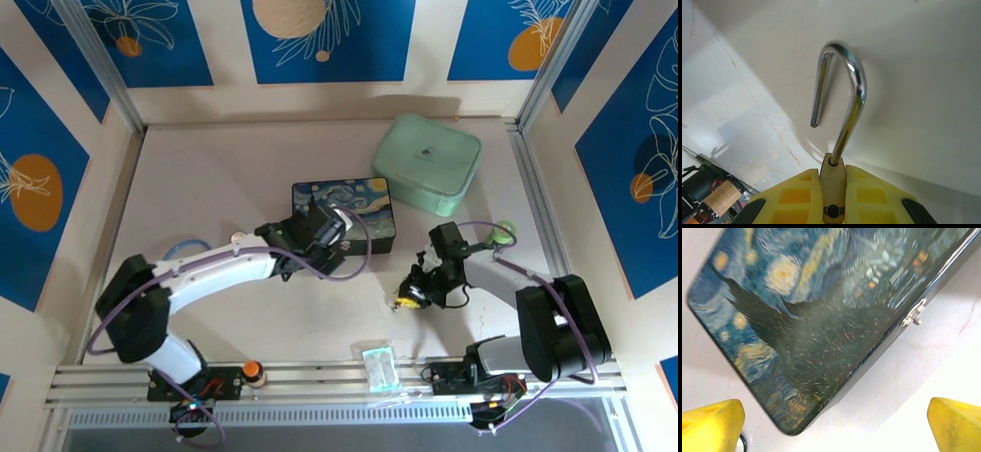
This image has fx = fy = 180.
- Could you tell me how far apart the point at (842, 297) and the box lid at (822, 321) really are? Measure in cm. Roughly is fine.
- Around 2 centimetres
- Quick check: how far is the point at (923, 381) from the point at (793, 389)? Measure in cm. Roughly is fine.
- Around 12 centimetres
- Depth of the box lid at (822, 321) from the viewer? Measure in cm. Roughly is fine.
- Around 12 centimetres
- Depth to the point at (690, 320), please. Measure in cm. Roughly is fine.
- Around 31 centimetres
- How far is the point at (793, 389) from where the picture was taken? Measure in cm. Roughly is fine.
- Around 13 centimetres
